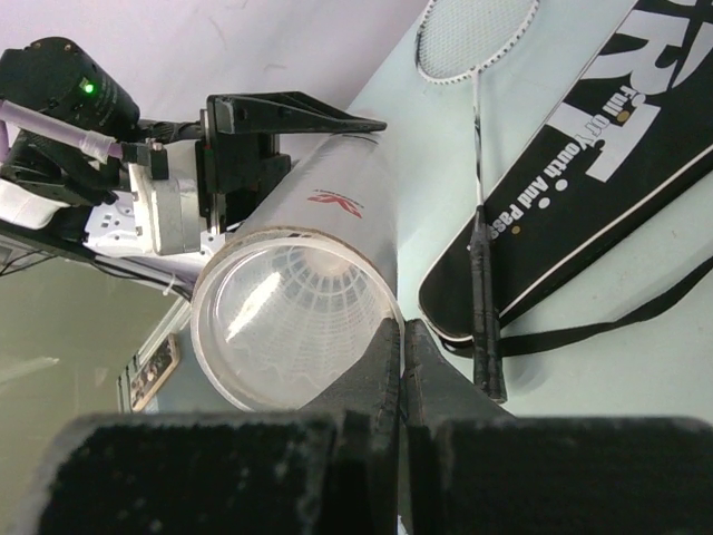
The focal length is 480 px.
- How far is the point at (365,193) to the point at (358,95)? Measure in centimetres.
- 65.2 cm
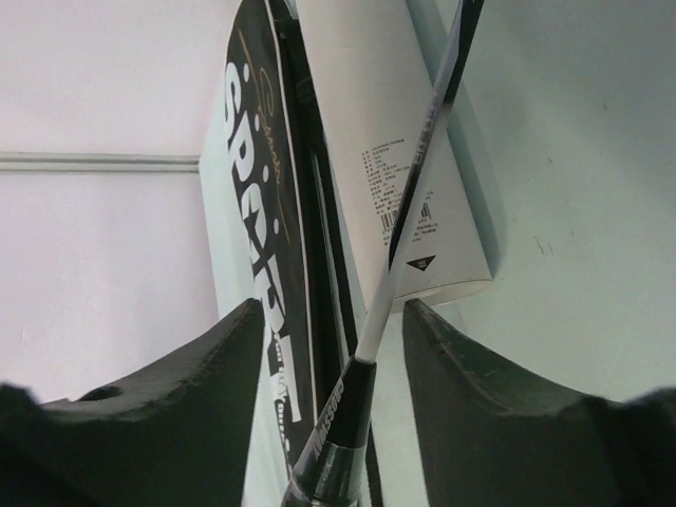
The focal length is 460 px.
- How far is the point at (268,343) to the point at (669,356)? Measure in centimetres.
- 42.7 cm
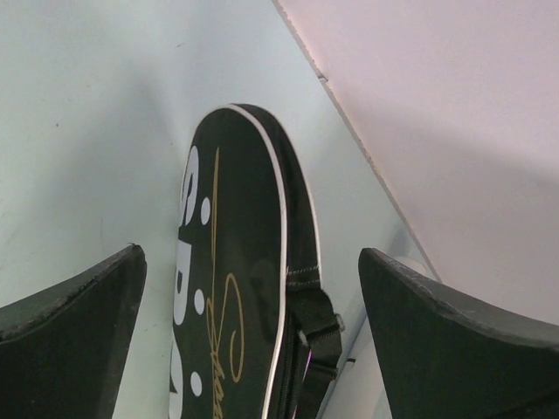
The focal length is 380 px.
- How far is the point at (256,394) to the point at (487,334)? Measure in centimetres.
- 18.2 cm
